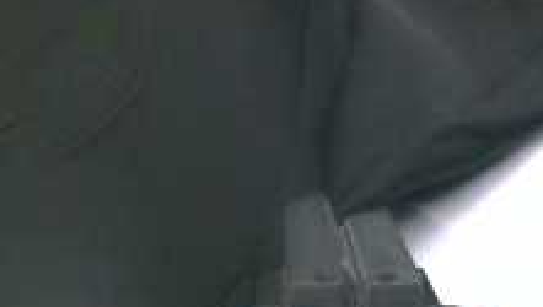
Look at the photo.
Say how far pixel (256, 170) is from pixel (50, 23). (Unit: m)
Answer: about 0.103 m
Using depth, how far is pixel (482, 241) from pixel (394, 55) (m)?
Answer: about 0.059 m
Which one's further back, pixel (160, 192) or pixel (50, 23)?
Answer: pixel (50, 23)
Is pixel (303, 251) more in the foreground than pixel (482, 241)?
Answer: yes
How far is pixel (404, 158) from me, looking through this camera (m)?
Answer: about 0.132 m
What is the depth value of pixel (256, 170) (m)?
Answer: about 0.150 m
